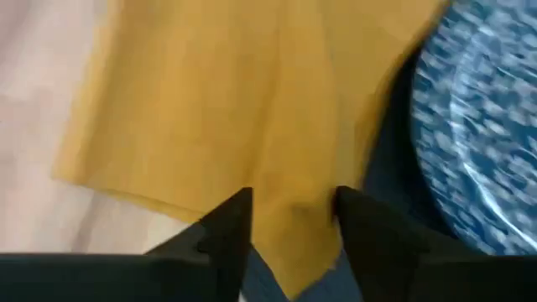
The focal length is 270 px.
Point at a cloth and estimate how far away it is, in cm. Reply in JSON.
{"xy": [230, 101], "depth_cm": 18.5}
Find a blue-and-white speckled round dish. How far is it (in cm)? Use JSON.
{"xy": [474, 89], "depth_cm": 17.2}
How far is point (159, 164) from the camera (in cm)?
18.4
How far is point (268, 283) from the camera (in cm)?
17.0
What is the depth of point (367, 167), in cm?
17.5
